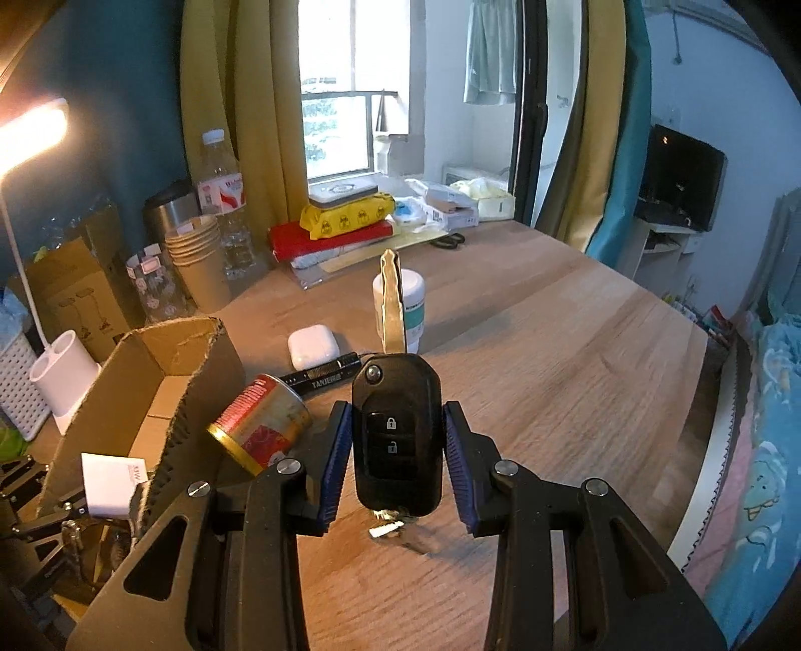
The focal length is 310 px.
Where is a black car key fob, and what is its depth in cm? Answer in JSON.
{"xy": [397, 435], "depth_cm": 10.4}
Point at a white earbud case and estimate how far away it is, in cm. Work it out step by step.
Location: (313, 345)
Edge pixels: (290, 353), (335, 339)
Size in the image = sqrt((335 - 290)**2 + (353 - 339)**2) = 47 px
Physical size ~ 4.5 cm
Distance from the camera = focal length * physical size / size in the image = 310 * 4.5 / 47 = 29.7 cm
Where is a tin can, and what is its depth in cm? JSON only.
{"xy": [261, 420], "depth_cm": 17.8}
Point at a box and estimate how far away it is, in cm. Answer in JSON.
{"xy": [199, 380], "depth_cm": 18.0}
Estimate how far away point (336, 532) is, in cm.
16.6
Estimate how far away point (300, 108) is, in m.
0.360
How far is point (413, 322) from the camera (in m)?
0.258
